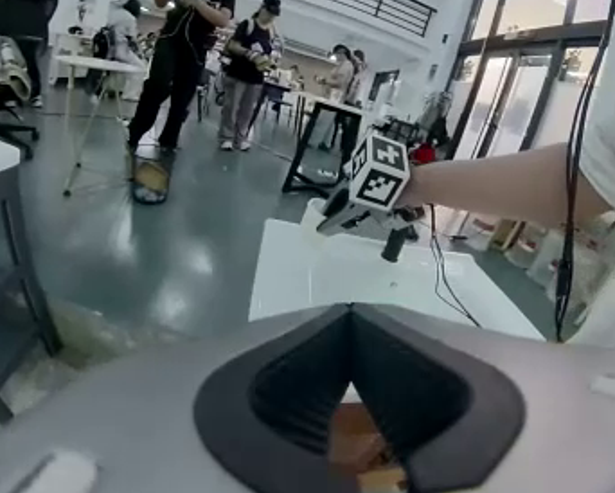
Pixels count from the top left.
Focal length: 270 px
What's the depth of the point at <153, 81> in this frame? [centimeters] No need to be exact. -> 153 centimeters
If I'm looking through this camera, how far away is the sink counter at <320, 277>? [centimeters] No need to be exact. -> 55 centimeters
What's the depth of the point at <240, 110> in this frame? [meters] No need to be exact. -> 2.43 meters
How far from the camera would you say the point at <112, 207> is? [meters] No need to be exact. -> 1.28 meters
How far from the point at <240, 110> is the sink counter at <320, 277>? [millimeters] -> 2431 millimeters
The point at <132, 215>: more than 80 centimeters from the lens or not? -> yes
